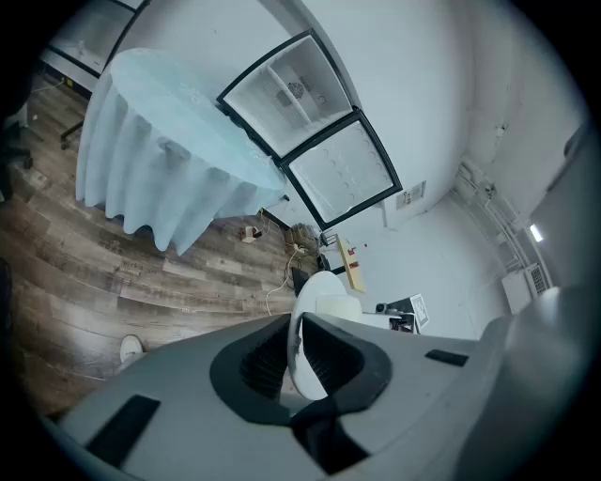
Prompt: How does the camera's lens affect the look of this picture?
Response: The wide fisheye lens bends straight lines and leaves dark, rounded corners.

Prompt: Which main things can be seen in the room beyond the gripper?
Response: There is a table draped in pale blue cloth, black-framed white panels, a wood-look floor, a shoe and a yellow board.

Prompt: Estimate depth: the point located at [312, 127]. In centimetres, please. Reply in plain English.
Response: The camera is 55.3 cm from the point located at [312, 127].

Prompt: How far back from the lens is the spot at [414, 246]? In centimetres, please. Reply in plain English.
Response: I'd estimate 201.9 cm.

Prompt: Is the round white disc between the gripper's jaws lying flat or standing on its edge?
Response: Standing on its edge

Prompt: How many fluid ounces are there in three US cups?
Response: Three US cups hold 24 US fluid ounces.

